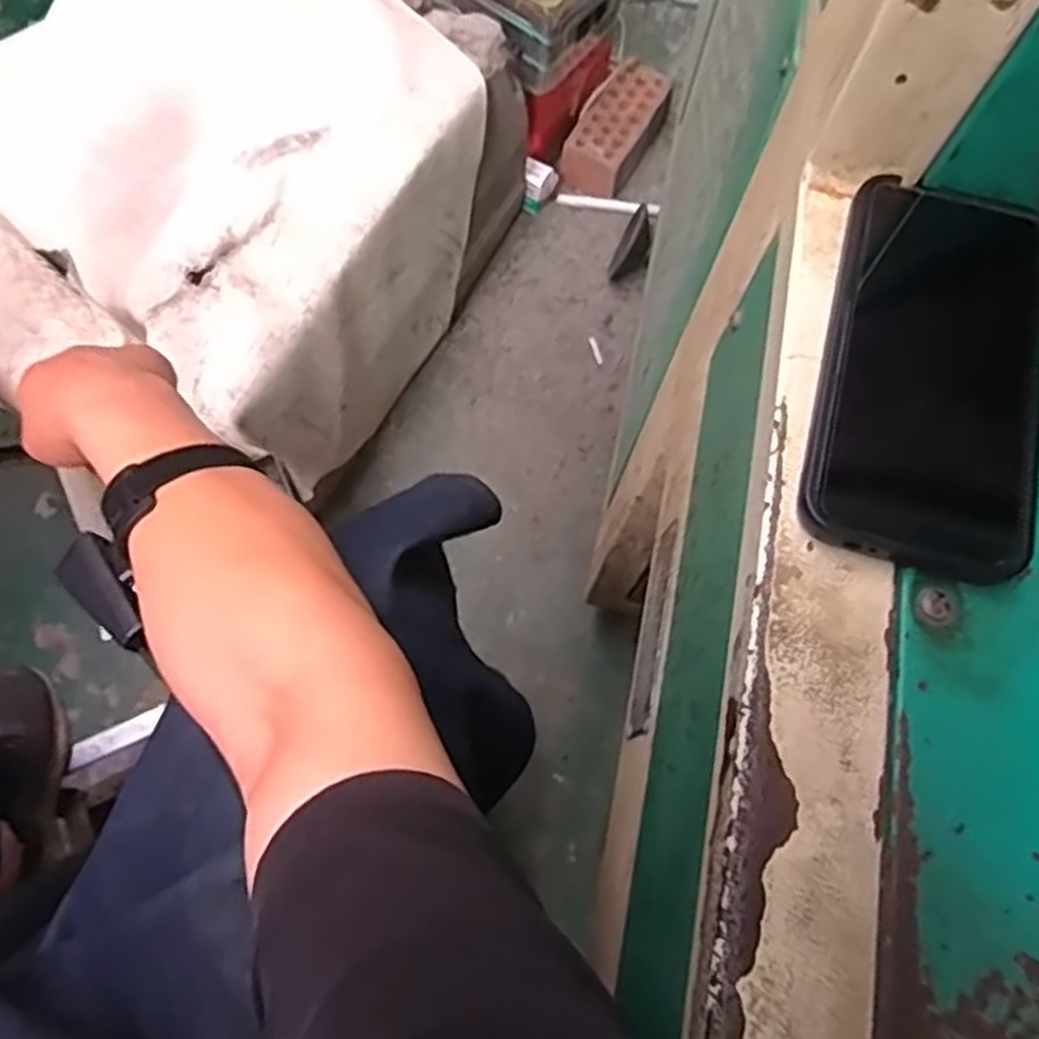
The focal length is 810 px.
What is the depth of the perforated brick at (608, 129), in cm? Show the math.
Endpoints: (651, 67), (579, 193)
Actual size ~ 25.9 cm
Size in pixels = sqrt((651 - 579)**2 + (193 - 67)**2) = 145 px
Distance from the camera = focal length * actual size / size in pixels = 810 * 25.9 / 145 = 144.7 cm
